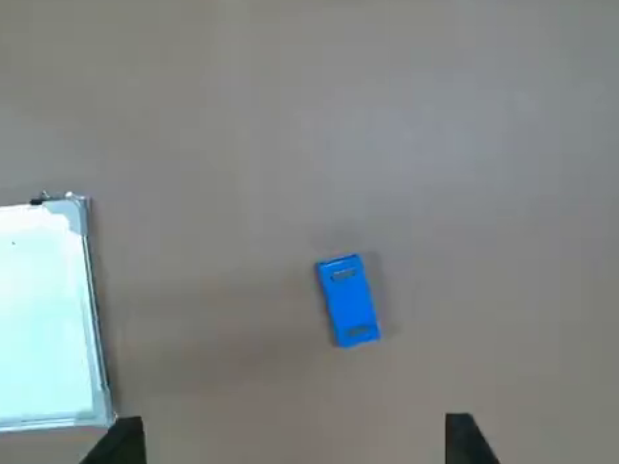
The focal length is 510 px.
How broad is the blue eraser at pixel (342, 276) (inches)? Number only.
2.2
